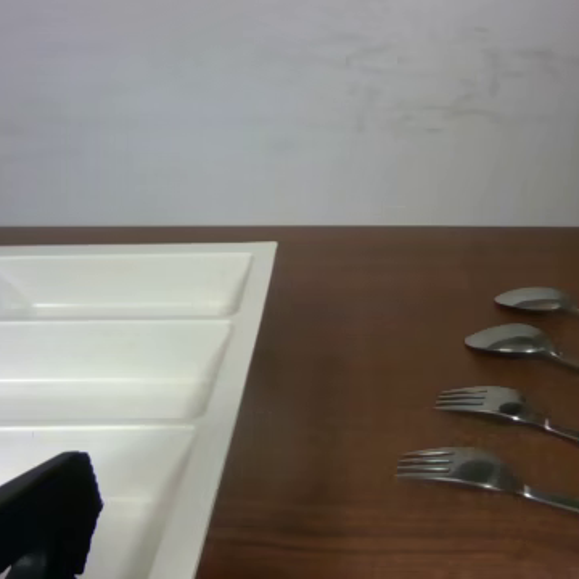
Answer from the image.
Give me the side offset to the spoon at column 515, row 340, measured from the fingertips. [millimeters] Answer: Right by 133 millimeters.
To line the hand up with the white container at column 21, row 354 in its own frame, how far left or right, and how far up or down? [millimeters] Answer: Left by 236 millimeters and down by 131 millimeters.
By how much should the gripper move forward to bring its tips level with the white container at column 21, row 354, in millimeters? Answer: 252 millimeters.
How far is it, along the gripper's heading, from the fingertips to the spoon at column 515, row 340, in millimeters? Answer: 279 millimeters.
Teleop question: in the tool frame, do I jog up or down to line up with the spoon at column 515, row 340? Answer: Down.
